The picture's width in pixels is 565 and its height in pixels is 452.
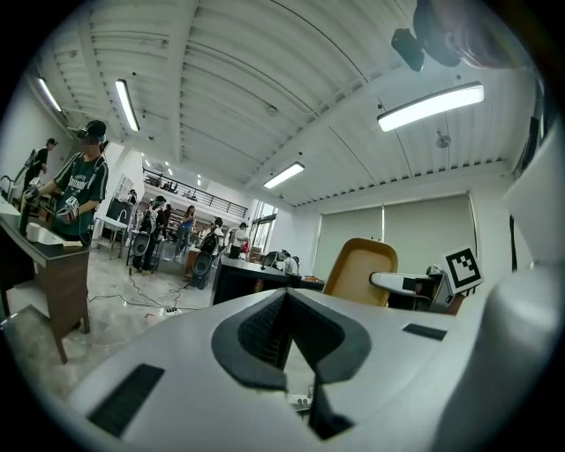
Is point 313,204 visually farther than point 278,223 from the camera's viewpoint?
No

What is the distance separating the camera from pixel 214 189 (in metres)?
4.939

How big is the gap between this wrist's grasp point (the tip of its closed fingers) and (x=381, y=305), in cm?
19.4

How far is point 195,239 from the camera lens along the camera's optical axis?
132.35 inches

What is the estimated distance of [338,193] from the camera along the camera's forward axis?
3123mm

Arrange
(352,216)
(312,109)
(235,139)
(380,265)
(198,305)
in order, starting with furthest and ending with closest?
1. (352,216)
2. (235,139)
3. (198,305)
4. (312,109)
5. (380,265)

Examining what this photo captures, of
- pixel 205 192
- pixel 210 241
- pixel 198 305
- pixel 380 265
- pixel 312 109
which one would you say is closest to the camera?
pixel 380 265

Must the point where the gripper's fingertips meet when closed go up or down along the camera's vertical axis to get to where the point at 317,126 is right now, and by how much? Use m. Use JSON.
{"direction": "up", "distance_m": 1.313}

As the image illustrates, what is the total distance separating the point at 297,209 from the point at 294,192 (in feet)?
3.000

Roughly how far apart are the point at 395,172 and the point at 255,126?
8.233 feet

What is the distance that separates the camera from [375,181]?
90.99 inches

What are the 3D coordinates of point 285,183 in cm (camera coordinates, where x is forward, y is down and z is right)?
(322.8, -102.8, 5.8)

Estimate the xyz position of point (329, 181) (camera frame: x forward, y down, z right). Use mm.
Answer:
(2742, -940, 1012)

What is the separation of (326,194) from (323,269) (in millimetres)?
1939

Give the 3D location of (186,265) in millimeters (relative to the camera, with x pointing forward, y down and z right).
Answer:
(2568, 930, -2190)

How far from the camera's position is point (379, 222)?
2481 millimetres

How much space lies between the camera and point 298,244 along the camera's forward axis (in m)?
3.988

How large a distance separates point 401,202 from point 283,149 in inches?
97.34

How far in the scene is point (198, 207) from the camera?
464.8cm

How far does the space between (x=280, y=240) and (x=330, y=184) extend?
2.670 m

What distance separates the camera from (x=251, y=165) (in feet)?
9.108

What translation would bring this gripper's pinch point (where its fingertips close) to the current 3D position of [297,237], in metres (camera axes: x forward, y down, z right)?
(4.022, 0.343, 0.424)

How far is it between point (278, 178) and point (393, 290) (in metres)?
2.504

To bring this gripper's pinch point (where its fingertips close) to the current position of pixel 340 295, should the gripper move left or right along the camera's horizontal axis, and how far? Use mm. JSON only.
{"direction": "right", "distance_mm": 106}

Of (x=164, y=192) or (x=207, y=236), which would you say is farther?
(x=164, y=192)

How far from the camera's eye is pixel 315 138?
1.759 m

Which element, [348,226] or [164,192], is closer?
[348,226]
